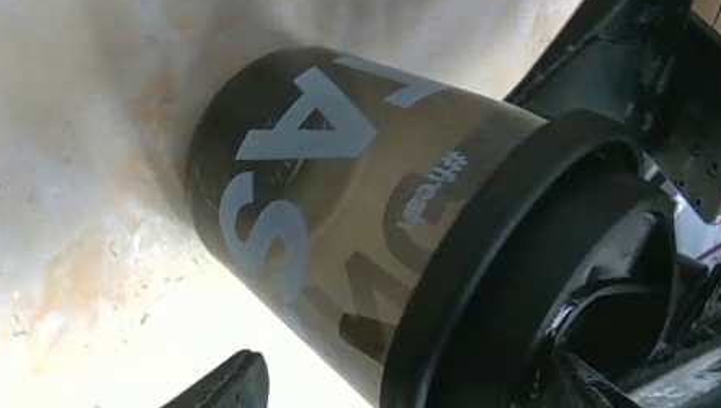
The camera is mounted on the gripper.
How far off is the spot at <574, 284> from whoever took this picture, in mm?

approx. 123 mm

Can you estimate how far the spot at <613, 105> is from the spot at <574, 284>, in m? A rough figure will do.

approx. 0.11 m

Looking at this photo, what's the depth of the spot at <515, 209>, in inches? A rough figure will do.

approx. 5 in

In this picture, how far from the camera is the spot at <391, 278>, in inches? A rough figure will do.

approx. 5 in

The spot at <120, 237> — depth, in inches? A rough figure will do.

approx. 7 in

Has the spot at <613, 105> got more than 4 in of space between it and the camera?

yes

